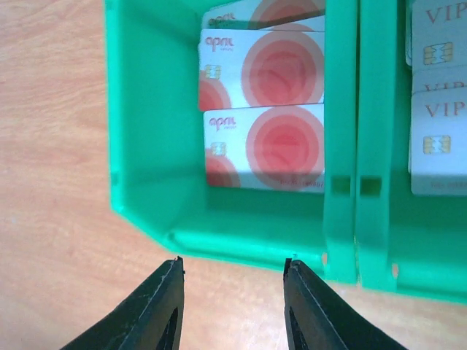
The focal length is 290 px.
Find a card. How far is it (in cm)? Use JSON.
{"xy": [270, 147], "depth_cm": 18.7}
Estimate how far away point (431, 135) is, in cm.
14.4
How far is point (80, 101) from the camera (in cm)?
27.6
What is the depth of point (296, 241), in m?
0.149
